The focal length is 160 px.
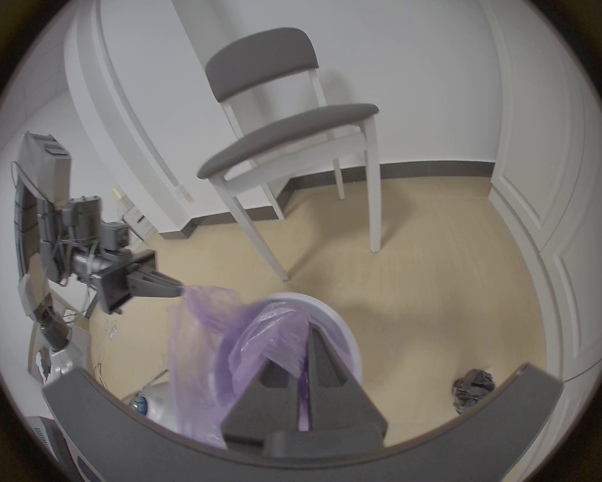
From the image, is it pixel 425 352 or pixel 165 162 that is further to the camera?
pixel 165 162

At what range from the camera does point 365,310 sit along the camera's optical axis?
0.411 m

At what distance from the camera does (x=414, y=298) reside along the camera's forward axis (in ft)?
1.245

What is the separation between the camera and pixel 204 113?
503 mm

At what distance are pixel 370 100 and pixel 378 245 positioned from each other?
643 millimetres

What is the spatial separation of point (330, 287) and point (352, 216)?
0.347m

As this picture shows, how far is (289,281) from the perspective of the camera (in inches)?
22.14

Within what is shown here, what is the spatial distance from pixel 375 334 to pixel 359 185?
2.401ft

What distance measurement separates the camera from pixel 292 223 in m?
0.794

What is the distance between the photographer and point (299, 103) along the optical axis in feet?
2.073

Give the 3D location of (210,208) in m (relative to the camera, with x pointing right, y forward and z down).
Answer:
(-0.599, 0.977, -0.220)

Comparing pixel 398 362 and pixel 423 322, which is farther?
pixel 423 322

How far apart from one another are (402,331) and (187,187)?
1267 mm

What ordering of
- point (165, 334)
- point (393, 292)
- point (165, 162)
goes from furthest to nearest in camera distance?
point (165, 162) > point (165, 334) > point (393, 292)

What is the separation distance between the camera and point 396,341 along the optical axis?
0.328 meters

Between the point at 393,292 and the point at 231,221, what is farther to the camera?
the point at 231,221

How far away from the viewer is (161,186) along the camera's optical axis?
0.891 metres

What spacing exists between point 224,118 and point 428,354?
100.5 centimetres

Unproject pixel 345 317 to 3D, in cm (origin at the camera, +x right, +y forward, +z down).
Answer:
(12.4, 41.8, 21.1)

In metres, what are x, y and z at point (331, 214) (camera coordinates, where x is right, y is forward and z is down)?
(0.145, 0.746, -0.127)

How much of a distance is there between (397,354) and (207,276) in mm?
826

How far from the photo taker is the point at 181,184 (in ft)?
2.870

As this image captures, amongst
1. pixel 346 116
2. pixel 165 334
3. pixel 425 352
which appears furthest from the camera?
pixel 165 334
